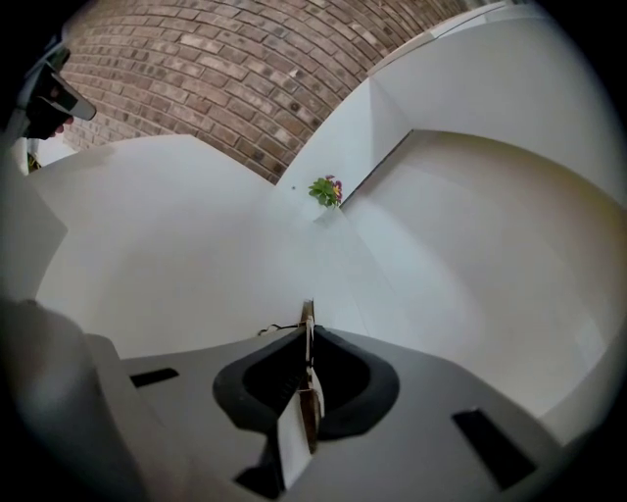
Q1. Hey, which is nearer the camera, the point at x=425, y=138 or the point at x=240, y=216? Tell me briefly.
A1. Closer: the point at x=240, y=216

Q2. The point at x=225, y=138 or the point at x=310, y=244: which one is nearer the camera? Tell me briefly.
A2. I'd say the point at x=310, y=244.

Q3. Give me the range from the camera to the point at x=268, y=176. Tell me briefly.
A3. The depth is 22.5 inches.

